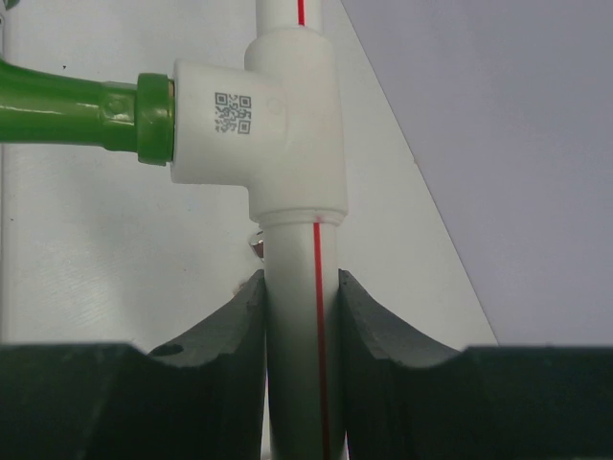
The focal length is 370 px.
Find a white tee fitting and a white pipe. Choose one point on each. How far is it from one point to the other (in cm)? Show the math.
White tee fitting: at (259, 128), depth ≈ 10.8 cm
White pipe: at (294, 18), depth ≈ 12.5 cm
Difference across the image ≈ 4.3 cm
Depth difference = 12.5 − 10.8 = 1.7 cm
Total distance = √(difference across the image² + depth difference²) = √(4.3² + 1.7²) = 4.6 cm
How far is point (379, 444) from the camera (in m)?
0.069
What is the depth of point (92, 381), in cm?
3.3
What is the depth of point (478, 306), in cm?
69.4
